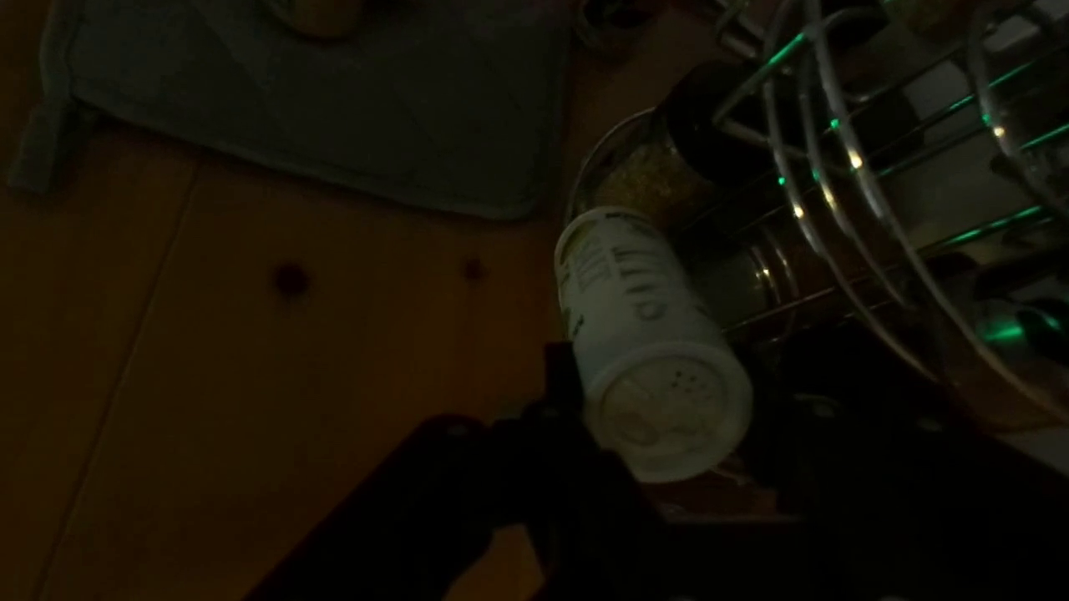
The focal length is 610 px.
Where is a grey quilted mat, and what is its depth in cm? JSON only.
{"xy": [377, 142], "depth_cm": 26.9}
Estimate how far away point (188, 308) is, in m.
0.23
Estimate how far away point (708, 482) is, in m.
0.29
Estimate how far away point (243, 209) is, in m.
0.24
